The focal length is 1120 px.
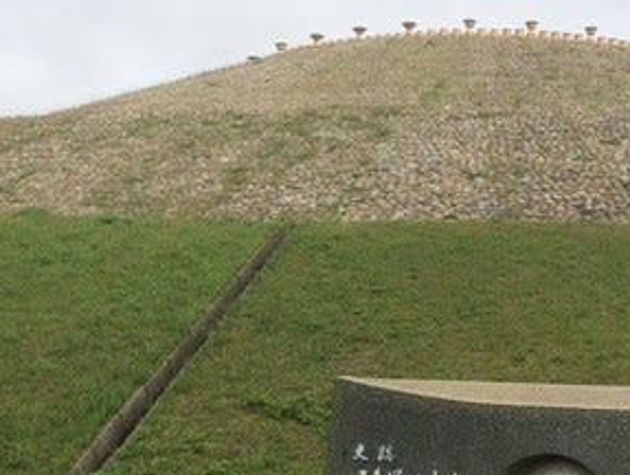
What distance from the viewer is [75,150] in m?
31.0

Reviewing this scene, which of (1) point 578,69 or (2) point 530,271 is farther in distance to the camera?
(1) point 578,69

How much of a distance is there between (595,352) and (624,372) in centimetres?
81

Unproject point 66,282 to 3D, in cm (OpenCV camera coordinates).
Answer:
(-438, 81, 2026)

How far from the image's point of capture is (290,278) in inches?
790

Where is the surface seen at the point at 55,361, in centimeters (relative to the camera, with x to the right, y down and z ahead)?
(-373, 180, 1644)

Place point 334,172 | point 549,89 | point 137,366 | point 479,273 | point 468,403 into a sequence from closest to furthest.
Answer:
point 468,403 < point 137,366 < point 479,273 < point 334,172 < point 549,89

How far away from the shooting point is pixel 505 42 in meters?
41.0

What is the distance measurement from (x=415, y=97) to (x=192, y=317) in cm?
1707

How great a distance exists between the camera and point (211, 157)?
29.3 m

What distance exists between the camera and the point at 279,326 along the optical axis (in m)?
17.6

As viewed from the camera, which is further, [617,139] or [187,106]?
[187,106]

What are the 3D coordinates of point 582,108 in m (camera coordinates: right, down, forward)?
(7.60, -3.65, 31.57)

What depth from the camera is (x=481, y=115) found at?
102 ft

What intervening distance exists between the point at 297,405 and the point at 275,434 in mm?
706

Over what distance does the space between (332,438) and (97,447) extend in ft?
23.3

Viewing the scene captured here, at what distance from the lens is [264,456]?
1305 cm

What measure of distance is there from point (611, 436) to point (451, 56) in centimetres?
3418

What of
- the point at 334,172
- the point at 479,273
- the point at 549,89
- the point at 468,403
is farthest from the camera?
the point at 549,89

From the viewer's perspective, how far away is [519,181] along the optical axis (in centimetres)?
2607

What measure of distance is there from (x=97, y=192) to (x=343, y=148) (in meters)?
6.32

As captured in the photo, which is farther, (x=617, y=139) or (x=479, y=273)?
(x=617, y=139)

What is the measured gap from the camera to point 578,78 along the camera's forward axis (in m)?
35.6
